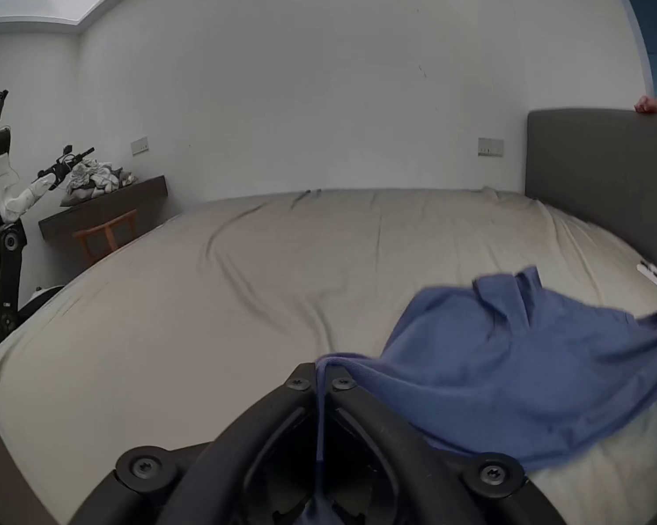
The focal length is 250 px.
(1) Tell me how much more distant pixel 501,160 is than pixel 131,304. Answer in meters. Return JSON.
Solution: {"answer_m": 0.675}
(2) Is it the case that pixel 463,366 is closer to the camera than pixel 498,181? Return JSON.
Solution: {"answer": true}
(3) How far into the scene is pixel 111,192, counting from the camera in meters? Return JSON.
Solution: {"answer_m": 0.991}
